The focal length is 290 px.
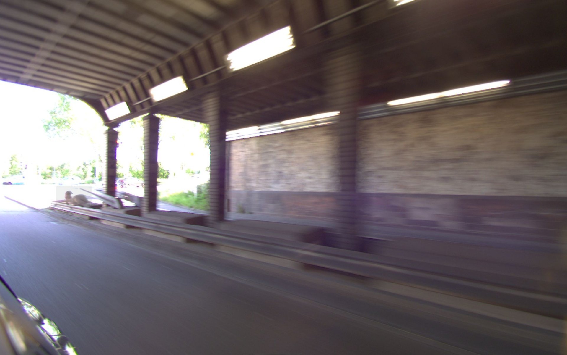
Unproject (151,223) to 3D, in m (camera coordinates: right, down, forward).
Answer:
(-3.43, 1.21, 7.91)

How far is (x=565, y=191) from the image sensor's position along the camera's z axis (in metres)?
7.45

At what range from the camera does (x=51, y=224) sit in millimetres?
12274

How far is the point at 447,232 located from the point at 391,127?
12.5 feet

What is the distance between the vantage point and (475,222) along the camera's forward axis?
28.0 ft

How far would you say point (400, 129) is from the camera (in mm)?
10192

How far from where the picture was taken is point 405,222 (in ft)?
32.4

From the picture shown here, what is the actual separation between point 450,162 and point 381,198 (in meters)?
2.42

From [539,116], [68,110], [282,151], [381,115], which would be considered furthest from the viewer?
[68,110]

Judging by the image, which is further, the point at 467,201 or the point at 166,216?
the point at 467,201

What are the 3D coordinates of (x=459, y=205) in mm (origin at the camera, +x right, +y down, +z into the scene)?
(5402, 849, 8800)

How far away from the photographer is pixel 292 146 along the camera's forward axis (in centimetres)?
1330

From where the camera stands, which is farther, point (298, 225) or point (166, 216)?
point (298, 225)

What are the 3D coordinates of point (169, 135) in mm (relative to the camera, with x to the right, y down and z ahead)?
(-27747, -10126, 74522)

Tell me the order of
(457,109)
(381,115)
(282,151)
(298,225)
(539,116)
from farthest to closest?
(282,151)
(298,225)
(381,115)
(457,109)
(539,116)

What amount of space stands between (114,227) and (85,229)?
1.44m

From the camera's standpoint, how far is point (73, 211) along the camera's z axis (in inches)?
489

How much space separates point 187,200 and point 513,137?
1860cm

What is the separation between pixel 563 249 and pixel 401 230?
12.9ft

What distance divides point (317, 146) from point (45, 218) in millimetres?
13505

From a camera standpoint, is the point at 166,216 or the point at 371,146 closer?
the point at 166,216

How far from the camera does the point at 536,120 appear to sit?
25.8 ft

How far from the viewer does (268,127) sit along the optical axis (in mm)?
13599
